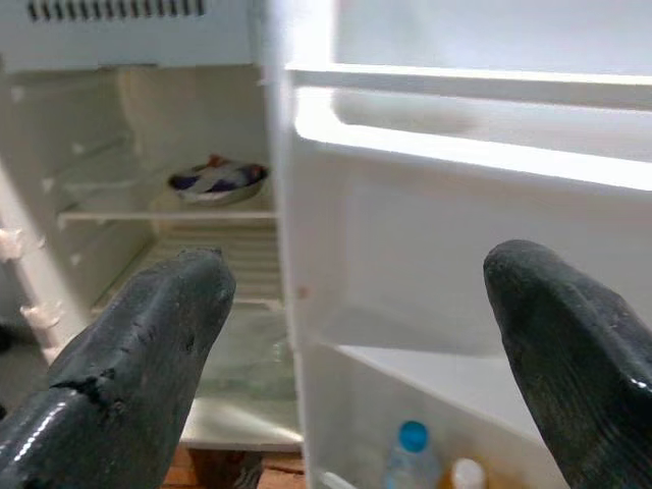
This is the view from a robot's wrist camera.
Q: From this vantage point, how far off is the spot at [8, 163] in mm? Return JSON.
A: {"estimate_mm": 537}
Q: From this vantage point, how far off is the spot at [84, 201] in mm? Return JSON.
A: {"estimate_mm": 613}
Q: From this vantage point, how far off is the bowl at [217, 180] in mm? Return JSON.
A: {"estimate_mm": 639}
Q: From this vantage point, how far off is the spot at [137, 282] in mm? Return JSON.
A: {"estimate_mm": 74}
